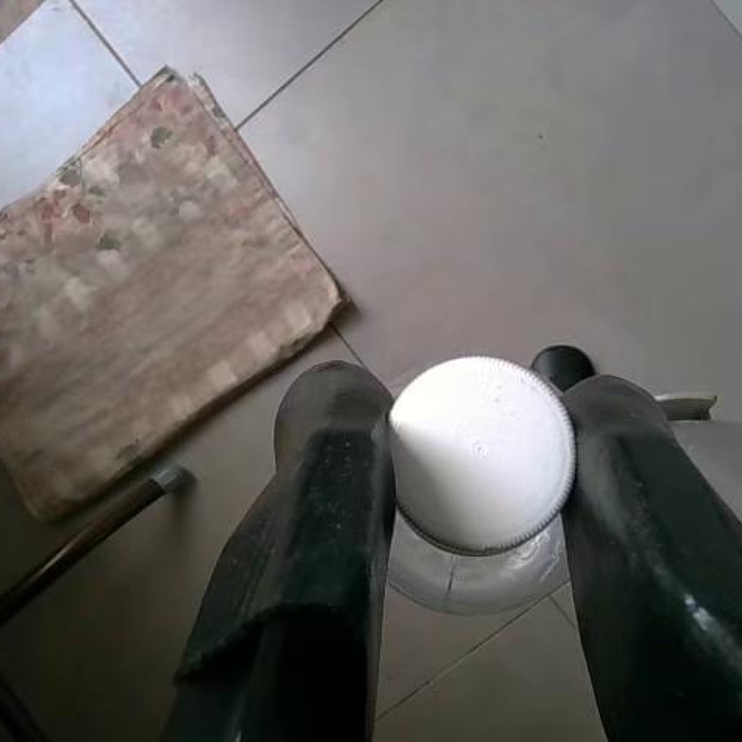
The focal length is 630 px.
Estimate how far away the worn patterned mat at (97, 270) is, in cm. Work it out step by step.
True size ≈ 30.0 cm
Endpoints: (39, 189), (199, 414)
Apparent size = √((199 − 39)² + (414 − 189)²) = 276 px
Distance from the camera = focal length × true size ÷ apparent size = 630 × 30.0 ÷ 276 = 68.5 cm
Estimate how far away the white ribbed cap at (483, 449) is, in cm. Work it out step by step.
True size ≈ 2.7 cm
Endpoints: (476, 357), (492, 554)
Apparent size = √((492 − 476)² + (554 − 357)²) = 198 px
Distance from the camera = focal length × true size ÷ apparent size = 630 × 2.7 ÷ 198 = 8.6 cm
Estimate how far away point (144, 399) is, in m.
0.678
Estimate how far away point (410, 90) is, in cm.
64.0
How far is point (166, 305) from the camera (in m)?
0.673
